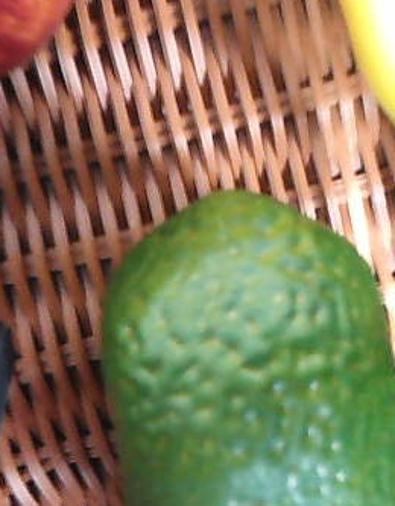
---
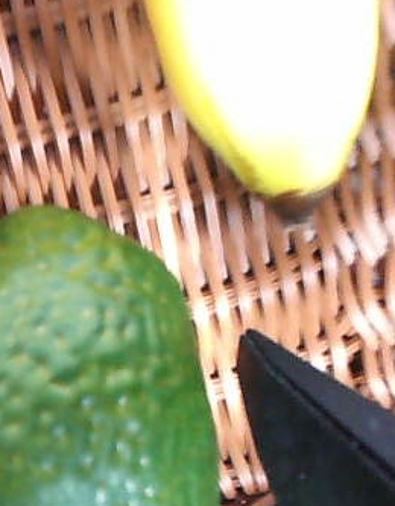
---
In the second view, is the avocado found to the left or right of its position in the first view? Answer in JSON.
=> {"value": "left"}
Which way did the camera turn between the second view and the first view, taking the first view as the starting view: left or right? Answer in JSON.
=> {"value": "right"}
